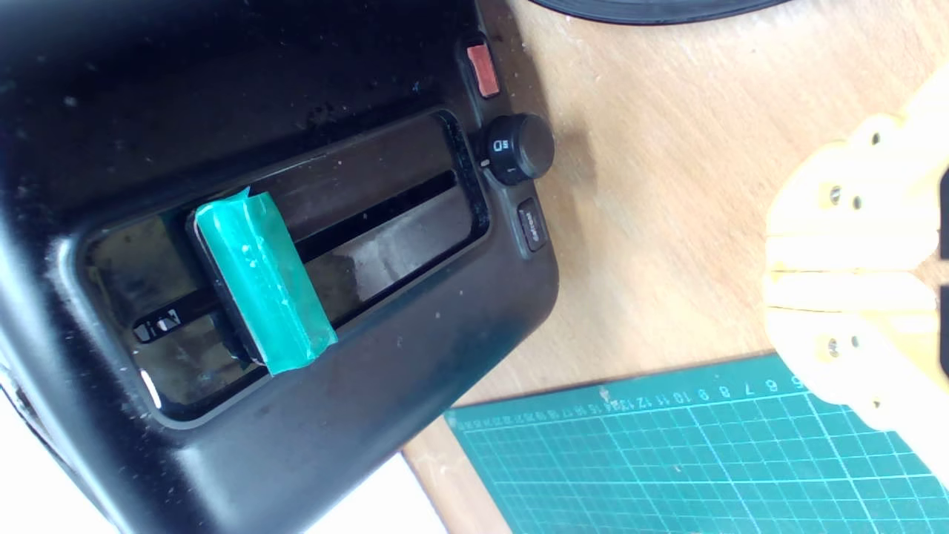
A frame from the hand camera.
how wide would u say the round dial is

0.037 m

